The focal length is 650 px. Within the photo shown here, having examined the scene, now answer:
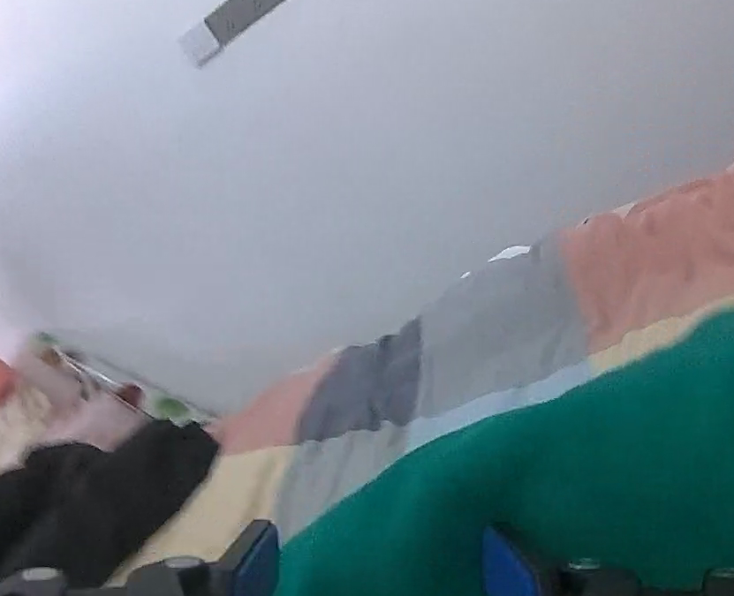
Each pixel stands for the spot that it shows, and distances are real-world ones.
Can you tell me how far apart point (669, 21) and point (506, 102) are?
42.6 centimetres

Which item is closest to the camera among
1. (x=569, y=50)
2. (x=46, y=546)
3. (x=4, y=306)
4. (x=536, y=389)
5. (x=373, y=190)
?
(x=536, y=389)

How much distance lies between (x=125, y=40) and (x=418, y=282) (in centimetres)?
97.2

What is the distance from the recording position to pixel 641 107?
1343mm

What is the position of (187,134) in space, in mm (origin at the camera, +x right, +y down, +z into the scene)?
(-447, -418, 1566)

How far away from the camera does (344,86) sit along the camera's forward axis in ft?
4.80

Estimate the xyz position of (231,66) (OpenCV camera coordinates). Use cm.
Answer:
(-32.2, -56.2, 148.0)

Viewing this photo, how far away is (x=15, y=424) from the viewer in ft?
5.30

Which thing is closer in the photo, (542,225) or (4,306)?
(542,225)

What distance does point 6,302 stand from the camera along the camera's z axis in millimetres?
1827

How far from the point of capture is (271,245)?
165.6cm

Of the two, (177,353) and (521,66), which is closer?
(521,66)

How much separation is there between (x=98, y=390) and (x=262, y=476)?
4.469 feet

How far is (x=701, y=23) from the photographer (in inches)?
48.20

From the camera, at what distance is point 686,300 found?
1.308ft

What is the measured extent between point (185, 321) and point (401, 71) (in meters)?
0.90

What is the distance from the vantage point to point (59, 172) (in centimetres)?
163.9

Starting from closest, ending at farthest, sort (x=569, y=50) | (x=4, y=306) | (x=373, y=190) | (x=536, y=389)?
(x=536, y=389) < (x=569, y=50) < (x=373, y=190) < (x=4, y=306)

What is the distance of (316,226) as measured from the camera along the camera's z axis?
1.62 m

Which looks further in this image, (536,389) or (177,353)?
(177,353)

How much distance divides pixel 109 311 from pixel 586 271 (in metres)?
1.60

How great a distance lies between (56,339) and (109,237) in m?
0.40

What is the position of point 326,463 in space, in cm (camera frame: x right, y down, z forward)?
(-3.5, 14.0, 54.4)
